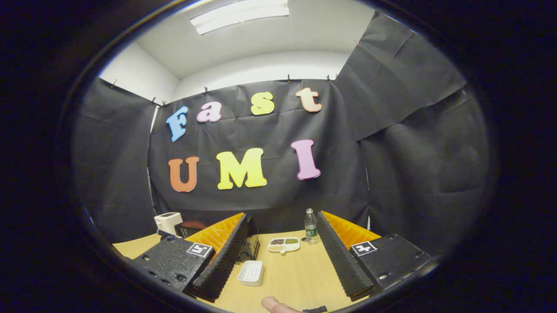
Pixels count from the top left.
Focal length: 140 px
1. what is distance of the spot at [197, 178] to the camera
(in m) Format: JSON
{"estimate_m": 0.908}
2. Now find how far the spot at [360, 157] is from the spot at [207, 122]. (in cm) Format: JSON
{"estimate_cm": 124.7}
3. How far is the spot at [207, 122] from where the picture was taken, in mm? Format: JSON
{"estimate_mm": 1017}
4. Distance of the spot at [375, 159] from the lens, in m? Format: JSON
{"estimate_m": 0.744}
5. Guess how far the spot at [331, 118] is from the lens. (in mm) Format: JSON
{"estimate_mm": 1009}
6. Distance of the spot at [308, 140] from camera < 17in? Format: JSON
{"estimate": false}
